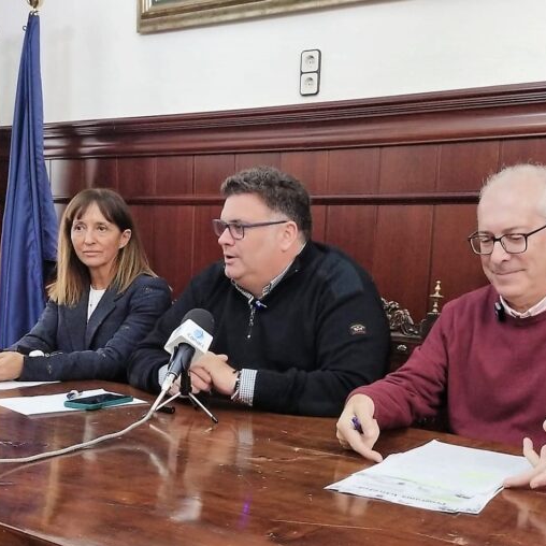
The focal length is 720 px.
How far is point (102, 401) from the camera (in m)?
1.590
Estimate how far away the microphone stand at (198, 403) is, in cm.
156.2
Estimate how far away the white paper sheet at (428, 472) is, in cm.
109.8
